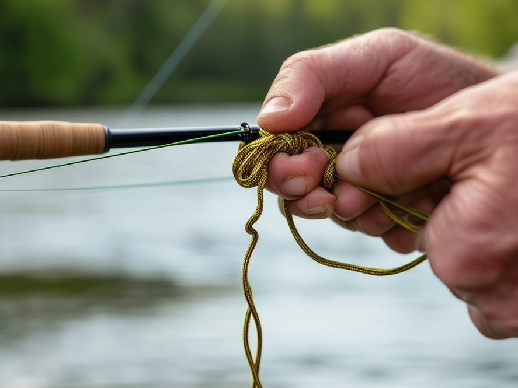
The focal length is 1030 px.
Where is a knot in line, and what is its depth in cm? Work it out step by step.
Location: (273, 146)
Endpoints: (235, 161), (336, 151)
Size in the image = √((336 − 235)² + (161 − 151)²) = 101 px
True size ≈ 5.2 cm
Distance = focal length × true size / size in the image = 1030 × 5.2 / 101 = 53.0 cm
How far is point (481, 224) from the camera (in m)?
0.445
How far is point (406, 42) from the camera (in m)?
0.644
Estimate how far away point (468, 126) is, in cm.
44.9
